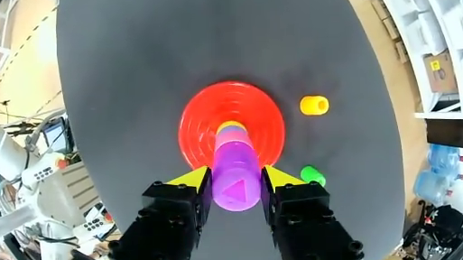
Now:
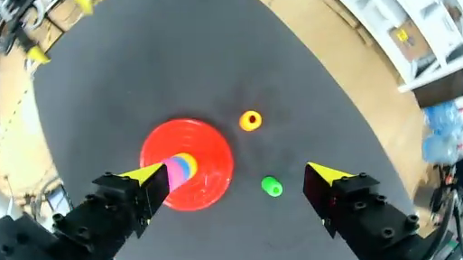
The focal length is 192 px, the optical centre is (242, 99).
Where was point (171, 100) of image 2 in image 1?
[232, 59]
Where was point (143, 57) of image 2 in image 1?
[206, 3]
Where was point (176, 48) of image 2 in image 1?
[248, 4]
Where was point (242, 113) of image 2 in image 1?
[306, 95]
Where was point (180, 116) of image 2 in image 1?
[238, 79]
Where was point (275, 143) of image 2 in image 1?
[325, 133]
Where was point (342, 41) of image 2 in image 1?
[379, 48]
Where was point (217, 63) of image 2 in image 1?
[290, 35]
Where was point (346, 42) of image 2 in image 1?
[381, 50]
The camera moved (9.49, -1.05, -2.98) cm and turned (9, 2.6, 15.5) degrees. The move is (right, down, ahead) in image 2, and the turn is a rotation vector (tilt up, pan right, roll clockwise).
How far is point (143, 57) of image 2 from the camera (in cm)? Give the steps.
Match in image 1: (206, 3)
Lens distortion: too large to triangulate
Estimated depth ~ 36.7 cm
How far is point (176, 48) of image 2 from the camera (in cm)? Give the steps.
Match in image 1: (248, 4)
Lens distortion: too large to triangulate
Estimated depth ~ 37.8 cm
